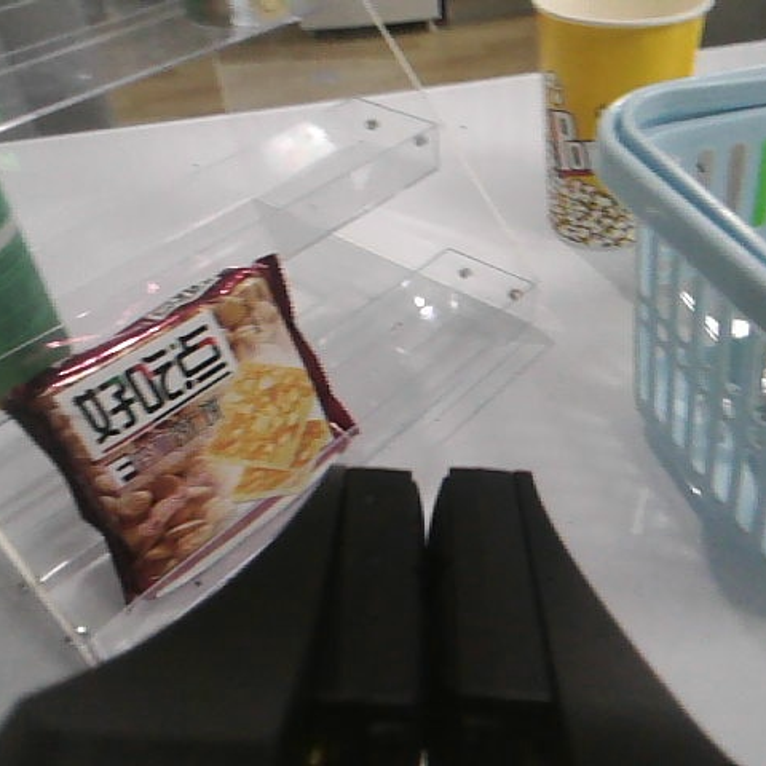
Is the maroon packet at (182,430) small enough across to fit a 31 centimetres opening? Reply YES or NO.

YES

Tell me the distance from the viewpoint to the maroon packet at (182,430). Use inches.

about 14.6 inches

